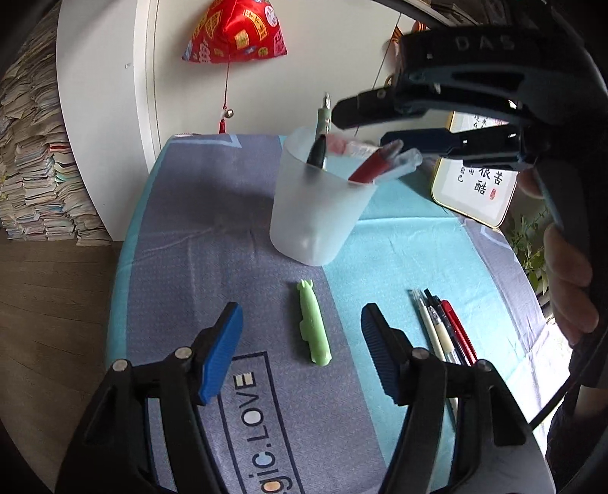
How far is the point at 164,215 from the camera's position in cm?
19.5

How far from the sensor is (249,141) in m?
0.305

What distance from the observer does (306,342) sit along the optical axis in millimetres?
160

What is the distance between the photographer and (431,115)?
20.66 inches

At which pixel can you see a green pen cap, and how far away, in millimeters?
[314,323], 162 millimeters

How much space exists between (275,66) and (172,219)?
1.364 feet

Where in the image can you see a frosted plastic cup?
(319,205)

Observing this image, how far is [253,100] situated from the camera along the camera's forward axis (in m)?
0.445

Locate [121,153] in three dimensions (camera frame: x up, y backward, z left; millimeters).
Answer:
(227, -392, 441)

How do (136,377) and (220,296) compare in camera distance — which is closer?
(136,377)

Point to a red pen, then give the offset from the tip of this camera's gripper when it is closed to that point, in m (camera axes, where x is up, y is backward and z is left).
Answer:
[374, 165], offset (0.079, 0.013, -0.038)

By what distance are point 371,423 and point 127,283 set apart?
0.217m

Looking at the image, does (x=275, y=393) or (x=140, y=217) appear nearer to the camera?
(x=275, y=393)

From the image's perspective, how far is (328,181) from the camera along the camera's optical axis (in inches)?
5.25

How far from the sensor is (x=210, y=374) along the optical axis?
0.070 meters

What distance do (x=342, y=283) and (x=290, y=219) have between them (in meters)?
0.074

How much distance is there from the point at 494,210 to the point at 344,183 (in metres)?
0.371

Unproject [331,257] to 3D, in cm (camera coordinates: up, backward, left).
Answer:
(-0.8, -20.5, -2.3)

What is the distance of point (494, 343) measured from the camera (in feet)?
0.622

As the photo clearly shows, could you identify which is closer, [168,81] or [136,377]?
[136,377]
